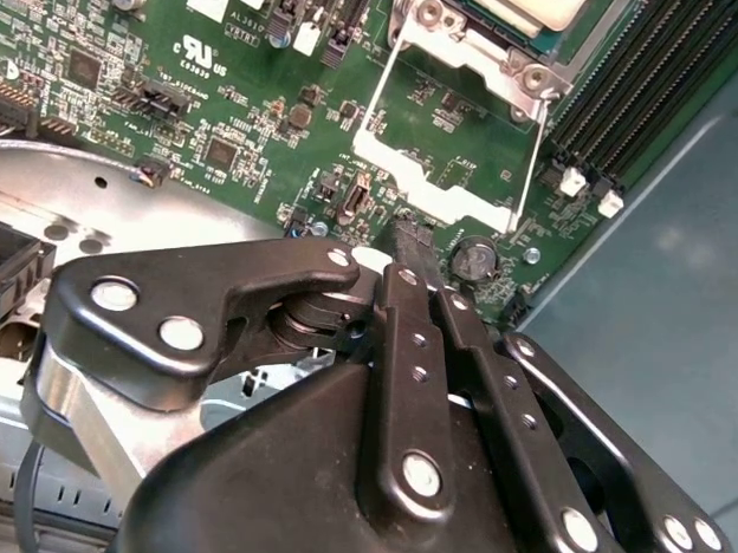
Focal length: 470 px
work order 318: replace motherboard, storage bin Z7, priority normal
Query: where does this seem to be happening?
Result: inside an open computer case
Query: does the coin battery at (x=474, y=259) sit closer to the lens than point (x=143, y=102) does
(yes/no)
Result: No
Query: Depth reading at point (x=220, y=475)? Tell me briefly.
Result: The range from the camera to point (x=220, y=475) is 55 millimeters.
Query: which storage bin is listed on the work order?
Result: bin Z7
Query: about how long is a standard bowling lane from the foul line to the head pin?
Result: it's 60 feet, or about 18.3 meters.
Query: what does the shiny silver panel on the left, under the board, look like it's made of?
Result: it looks like bare sheet metal, probably steel.
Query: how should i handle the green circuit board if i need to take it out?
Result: hold it by the edges and ground yourself first so static doesn't damage it.
